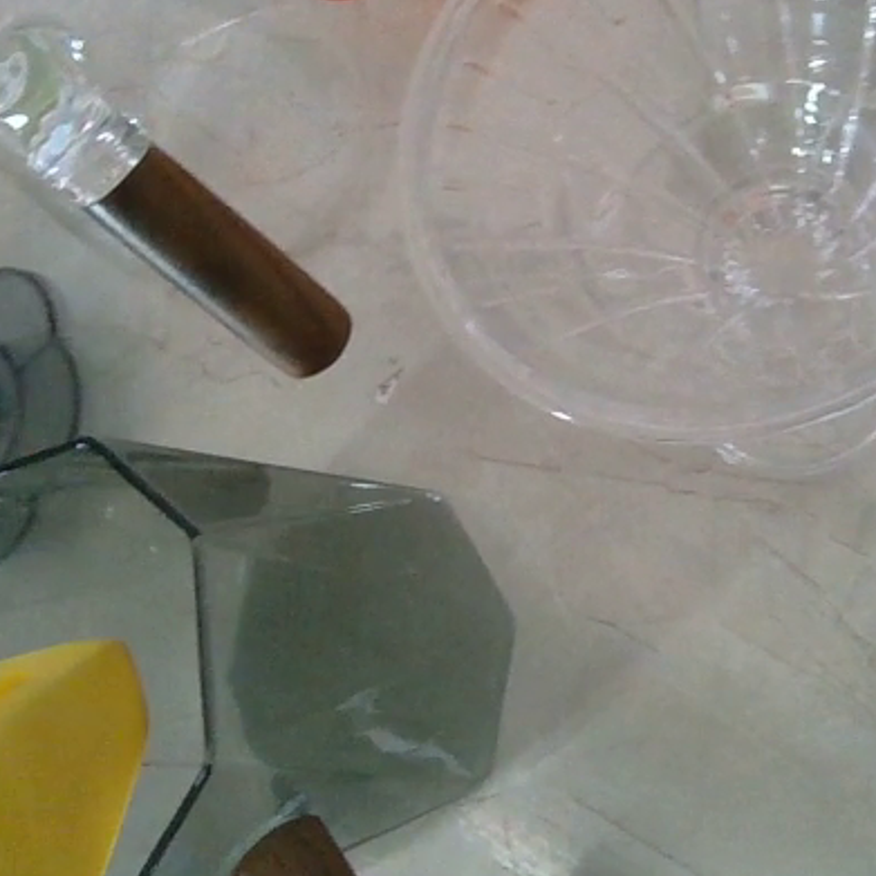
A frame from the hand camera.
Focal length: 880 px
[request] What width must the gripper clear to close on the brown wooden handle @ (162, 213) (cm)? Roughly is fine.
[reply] 2 cm
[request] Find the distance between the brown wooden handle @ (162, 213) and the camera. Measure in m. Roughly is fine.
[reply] 0.18 m
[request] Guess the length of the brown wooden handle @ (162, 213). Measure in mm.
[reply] 60 mm
